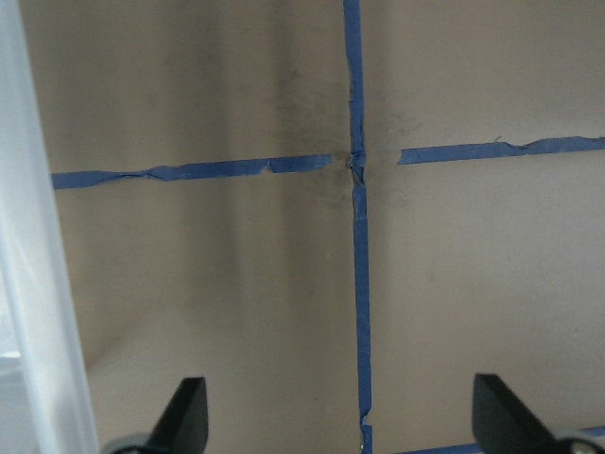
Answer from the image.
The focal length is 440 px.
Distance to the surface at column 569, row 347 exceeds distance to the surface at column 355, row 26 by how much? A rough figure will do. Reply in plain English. About 7 centimeters further away.
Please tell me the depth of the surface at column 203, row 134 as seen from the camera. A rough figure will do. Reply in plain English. 28 centimeters, roughly.
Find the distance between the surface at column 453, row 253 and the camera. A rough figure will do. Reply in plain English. The surface at column 453, row 253 sits about 31 centimeters away.
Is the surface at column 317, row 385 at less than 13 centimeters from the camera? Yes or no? No
